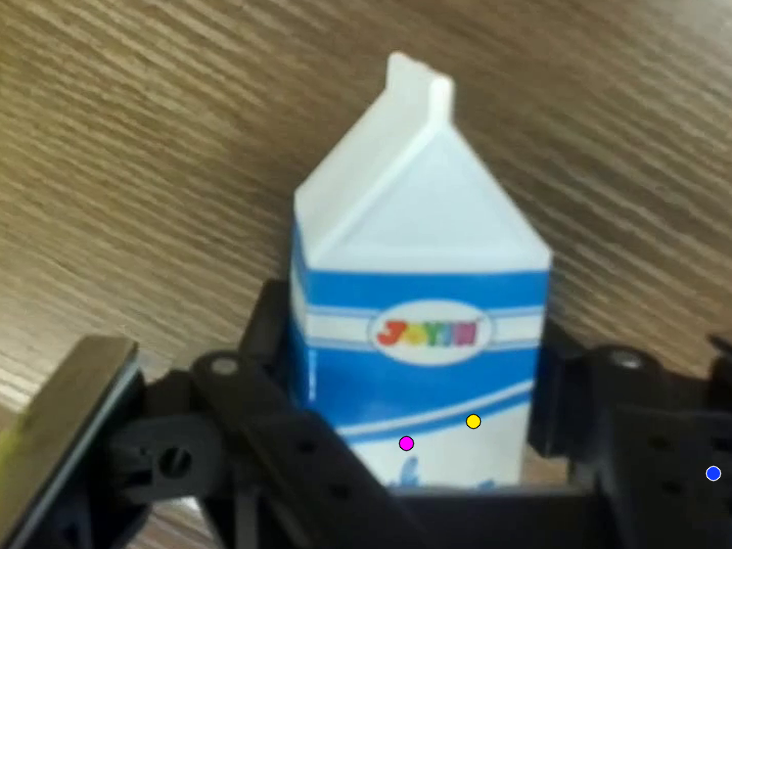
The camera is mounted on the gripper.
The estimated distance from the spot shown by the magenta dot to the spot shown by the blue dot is 5.2 centimetres.
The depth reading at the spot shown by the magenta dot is 13.9 centimetres.
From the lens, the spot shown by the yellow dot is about 14.0 centimetres away.
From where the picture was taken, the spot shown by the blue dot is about 10.1 centimetres away.
